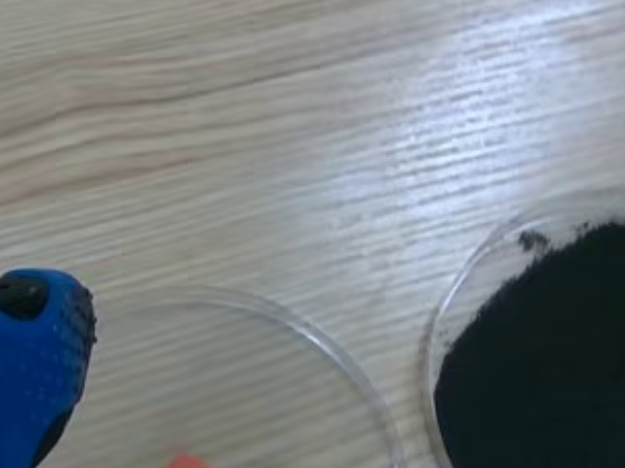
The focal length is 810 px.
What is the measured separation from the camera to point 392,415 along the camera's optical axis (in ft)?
0.60

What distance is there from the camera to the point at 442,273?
194 millimetres

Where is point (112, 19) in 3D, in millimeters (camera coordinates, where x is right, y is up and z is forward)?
(-51, 54, 212)

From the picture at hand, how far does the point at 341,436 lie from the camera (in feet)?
0.59

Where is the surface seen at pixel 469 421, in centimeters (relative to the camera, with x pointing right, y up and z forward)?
(3.5, -4.2, 17.9)

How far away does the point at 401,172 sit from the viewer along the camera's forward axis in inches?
7.94

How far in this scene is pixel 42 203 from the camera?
196mm

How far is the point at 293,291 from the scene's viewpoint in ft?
0.63

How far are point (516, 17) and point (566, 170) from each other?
4.4cm

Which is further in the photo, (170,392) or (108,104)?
(108,104)

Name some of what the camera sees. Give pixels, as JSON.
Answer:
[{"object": "round clear dish", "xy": [302, 392]}]

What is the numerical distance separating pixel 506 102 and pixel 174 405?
11.1 cm

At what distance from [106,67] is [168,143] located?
0.086ft

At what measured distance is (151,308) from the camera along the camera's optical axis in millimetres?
189

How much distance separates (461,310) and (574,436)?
38mm

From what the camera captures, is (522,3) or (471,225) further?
(522,3)

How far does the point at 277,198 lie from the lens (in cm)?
19.8
